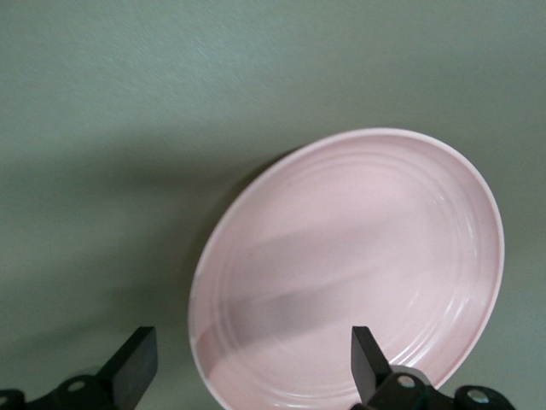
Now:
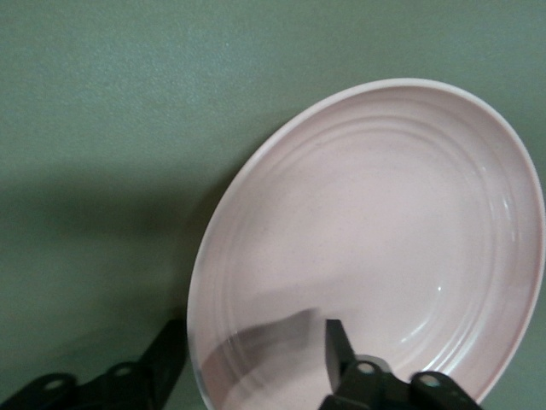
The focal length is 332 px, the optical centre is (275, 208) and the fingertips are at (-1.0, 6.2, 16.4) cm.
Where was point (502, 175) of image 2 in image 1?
[466, 200]
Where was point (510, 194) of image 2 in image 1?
[474, 215]
